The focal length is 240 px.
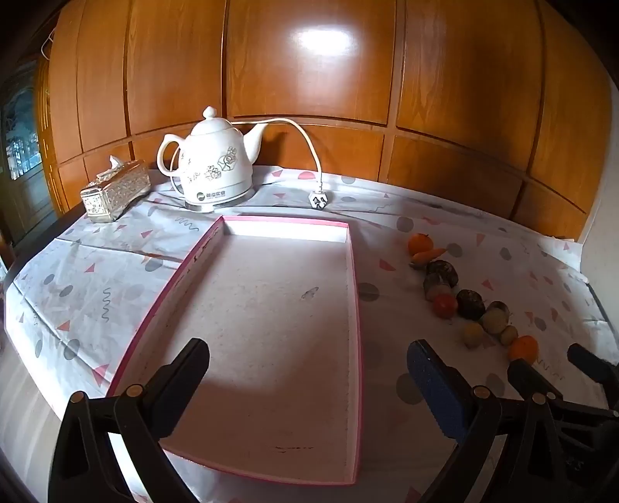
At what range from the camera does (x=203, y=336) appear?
19.9cm

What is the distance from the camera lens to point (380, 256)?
0.315 meters

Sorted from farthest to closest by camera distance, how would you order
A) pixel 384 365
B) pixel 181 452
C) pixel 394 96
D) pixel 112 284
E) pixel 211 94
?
1. pixel 211 94
2. pixel 394 96
3. pixel 112 284
4. pixel 384 365
5. pixel 181 452

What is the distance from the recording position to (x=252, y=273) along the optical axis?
0.271 m

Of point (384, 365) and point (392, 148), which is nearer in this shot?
point (384, 365)

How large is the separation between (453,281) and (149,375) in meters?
0.357

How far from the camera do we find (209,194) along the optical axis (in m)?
0.390

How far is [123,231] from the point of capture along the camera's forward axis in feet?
1.172

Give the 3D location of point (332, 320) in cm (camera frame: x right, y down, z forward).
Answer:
(2.5, 4.9, 22.3)

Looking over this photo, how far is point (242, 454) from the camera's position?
123mm

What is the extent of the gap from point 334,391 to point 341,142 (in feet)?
1.549

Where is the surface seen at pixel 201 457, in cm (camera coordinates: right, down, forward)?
(-7.4, 13.3, 11.6)

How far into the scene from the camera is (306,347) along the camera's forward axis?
0.199 meters

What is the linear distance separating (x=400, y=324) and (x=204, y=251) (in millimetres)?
246

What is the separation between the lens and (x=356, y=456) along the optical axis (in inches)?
4.12

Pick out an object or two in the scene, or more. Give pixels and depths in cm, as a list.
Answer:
- shallow pink-rimmed box (271,348): 19.6 cm
- white kettle (216,166): 36.3 cm
- tissue box (114,192): 37.7 cm
- red tomato (445,305): 22.9 cm

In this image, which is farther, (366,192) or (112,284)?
(366,192)

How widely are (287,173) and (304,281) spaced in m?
0.312
